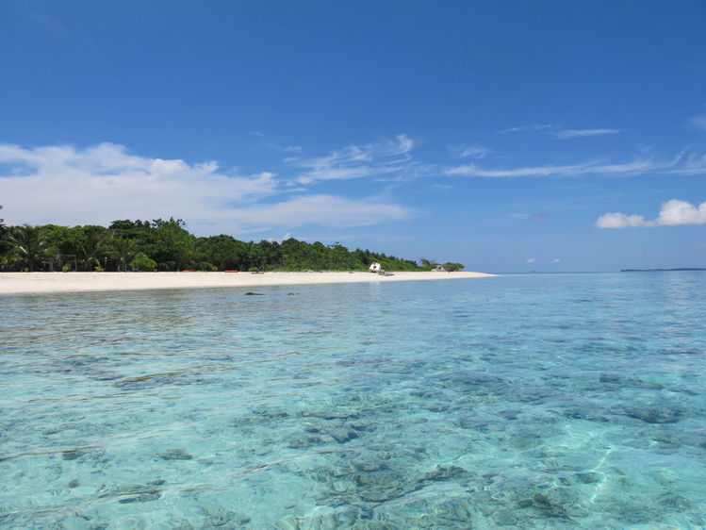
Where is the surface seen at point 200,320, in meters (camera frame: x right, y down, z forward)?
(-5.66, 2.05, 16.22)

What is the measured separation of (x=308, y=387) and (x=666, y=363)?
7040 millimetres

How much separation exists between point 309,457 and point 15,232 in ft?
217

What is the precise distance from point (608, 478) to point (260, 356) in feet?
23.2

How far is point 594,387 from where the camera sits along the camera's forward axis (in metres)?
6.85

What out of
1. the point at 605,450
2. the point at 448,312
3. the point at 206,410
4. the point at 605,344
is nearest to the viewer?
the point at 605,450

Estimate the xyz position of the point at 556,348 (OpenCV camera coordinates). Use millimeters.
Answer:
(4811, 1977, 10338)

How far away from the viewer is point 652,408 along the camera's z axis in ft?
18.9

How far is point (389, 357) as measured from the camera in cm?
921

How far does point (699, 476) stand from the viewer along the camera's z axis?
3820 mm

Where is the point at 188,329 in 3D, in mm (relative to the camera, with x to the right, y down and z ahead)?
(-5129, 2015, 13614)

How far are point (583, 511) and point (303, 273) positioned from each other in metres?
75.5

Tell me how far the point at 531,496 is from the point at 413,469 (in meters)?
1.00

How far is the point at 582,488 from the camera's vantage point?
12.0 ft

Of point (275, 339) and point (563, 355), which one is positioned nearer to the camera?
point (563, 355)

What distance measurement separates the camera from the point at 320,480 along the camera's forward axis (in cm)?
379

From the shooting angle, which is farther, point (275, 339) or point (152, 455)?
point (275, 339)

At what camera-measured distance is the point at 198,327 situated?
14.1m

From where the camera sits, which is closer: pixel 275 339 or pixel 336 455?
pixel 336 455

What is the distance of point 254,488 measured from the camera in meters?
3.64

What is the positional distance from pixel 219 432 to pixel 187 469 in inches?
37.1

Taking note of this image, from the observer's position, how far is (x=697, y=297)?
28.4m

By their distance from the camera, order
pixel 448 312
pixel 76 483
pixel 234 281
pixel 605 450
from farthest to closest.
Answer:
pixel 234 281
pixel 448 312
pixel 605 450
pixel 76 483
